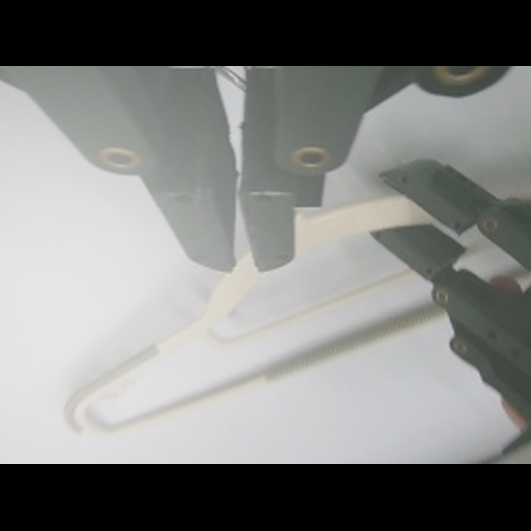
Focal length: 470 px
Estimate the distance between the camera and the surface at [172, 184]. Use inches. 3.0
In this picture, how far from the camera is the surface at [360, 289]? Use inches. 9.8
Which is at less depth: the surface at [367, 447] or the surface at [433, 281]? surface at [433, 281]
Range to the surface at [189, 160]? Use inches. 3.0
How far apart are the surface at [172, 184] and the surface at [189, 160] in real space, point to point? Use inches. 0.2
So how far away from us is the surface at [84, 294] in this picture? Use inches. 9.7
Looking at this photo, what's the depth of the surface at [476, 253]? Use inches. 9.3
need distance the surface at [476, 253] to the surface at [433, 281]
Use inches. 2.4
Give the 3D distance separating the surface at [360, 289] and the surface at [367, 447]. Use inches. 6.7
